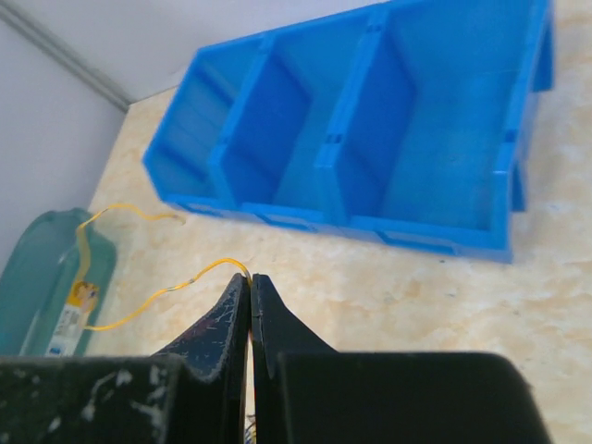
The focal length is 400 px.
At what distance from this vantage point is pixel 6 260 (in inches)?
27.98

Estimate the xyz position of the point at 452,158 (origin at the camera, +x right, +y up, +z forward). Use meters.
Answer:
(0.165, 0.067, 0.436)

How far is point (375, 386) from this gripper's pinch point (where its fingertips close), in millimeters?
118

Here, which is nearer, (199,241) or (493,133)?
(493,133)

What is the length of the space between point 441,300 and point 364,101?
0.204 m

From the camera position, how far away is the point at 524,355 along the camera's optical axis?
33.1 cm

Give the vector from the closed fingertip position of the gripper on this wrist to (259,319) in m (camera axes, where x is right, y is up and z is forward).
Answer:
(0.007, -0.002, -0.050)

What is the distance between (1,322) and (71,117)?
444 mm

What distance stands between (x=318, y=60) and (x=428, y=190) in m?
0.225

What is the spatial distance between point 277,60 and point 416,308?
13.63 inches

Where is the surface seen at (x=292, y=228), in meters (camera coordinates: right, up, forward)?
(-0.005, -0.008, 0.476)

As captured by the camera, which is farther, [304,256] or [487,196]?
[304,256]

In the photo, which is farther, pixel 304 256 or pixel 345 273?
pixel 304 256

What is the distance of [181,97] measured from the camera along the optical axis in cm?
58.2

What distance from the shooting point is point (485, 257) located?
35.7cm

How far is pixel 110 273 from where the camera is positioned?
65.5 centimetres

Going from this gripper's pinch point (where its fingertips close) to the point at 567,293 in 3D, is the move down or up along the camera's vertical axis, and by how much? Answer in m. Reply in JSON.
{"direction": "down", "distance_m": 0.036}

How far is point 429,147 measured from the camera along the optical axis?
455 mm

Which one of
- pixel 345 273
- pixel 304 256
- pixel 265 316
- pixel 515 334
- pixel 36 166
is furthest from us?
pixel 36 166

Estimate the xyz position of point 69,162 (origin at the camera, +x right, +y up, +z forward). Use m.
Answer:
(-0.492, 0.130, 0.830)

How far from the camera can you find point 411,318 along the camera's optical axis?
0.387 meters

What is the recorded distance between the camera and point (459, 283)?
0.380 m

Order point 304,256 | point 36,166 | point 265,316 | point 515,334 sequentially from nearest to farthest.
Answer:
point 265,316 → point 515,334 → point 304,256 → point 36,166

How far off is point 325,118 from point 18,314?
651 millimetres

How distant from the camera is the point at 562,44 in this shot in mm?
431

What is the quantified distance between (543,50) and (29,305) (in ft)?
2.810

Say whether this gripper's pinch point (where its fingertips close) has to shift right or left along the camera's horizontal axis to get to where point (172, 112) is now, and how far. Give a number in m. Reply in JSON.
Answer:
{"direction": "left", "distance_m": 0.165}
